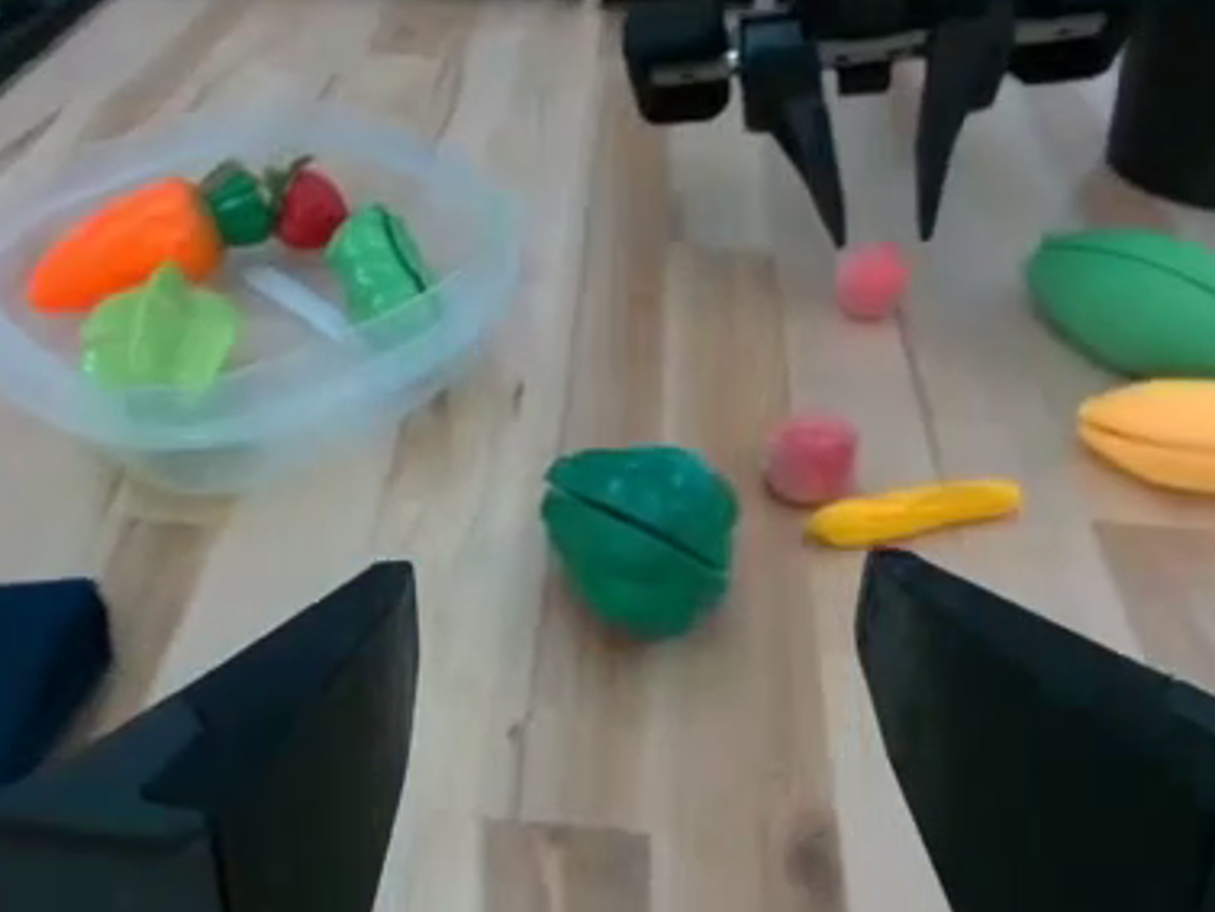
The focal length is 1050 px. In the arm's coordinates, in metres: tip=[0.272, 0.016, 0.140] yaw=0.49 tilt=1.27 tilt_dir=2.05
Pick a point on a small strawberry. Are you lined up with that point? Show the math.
Small strawberry: at (307, 198)
Spot straight below the gripper: below the image
Error right in the image ≈ -0.097 m
Error up in the image ≈ 0.300 m
Image right, in the arm's axes = (cos(yaw), sin(yaw)) = (cos(0.49), sin(0.49)) = (0.882, 0.471)
Image up, in the arm's axes = (-sin(yaw), cos(yaw)) = (-0.471, 0.882)
Move = error right * image right + error up * image up = -0.097 * (0.882, 0.471) + 0.300 * (-0.471, 0.882) = (-0.227, 0.219) m
Goal = tip + move = (0.272, 0.016) + (-0.227, 0.219) = (0.045, 0.235) m
Distance to move = sqrt((-0.227)^2 + 0.219^2) = 0.315 m
Lined up (within 0.02 m)? 0.315 >= 0.02, so no
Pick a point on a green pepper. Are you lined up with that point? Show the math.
Green pepper: at (636, 507)
Spot straight below the gripper: below the image
Error right in the image ≈ 0.017 m
Error up in the image ≈ 0.123 m
Image right, in the arm's axes = (cos(yaw), sin(yaw)) = (cos(0.49), sin(0.49)) = (0.882, 0.471)
Image up, in the arm's axes = (-sin(yaw), cos(yaw)) = (-0.471, 0.882)
Move = error right * image right + error up * image up = 0.017 * (0.882, 0.471) + 0.123 * (-0.471, 0.882) = (-0.043, 0.116) m
Goal = tip + move = (0.272, 0.016) + (-0.043, 0.116) = (0.229, 0.132) m
Distance to move = sqrt((-0.043)^2 + 0.116^2) = 0.124 m
Lined up (within 0.02 m)? 0.124 >= 0.02, so no
